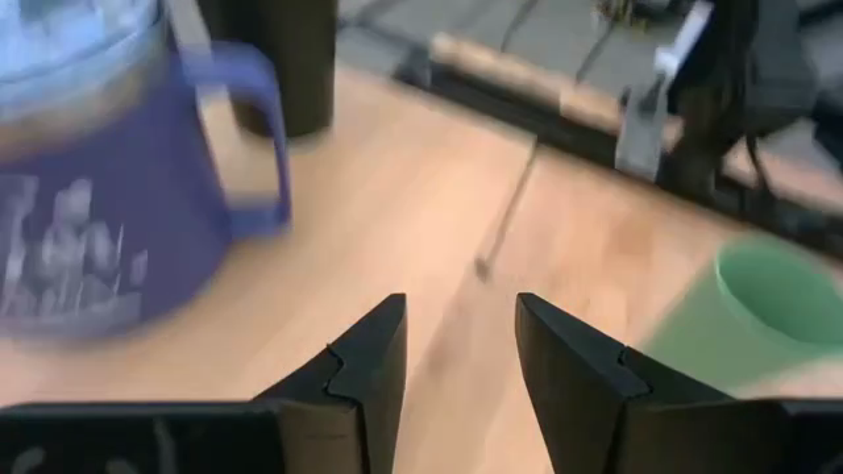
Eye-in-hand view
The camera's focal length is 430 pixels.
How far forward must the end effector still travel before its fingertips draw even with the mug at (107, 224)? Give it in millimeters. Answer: 35
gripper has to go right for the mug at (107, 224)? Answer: No
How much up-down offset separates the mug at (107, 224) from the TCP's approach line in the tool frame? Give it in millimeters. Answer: up 13
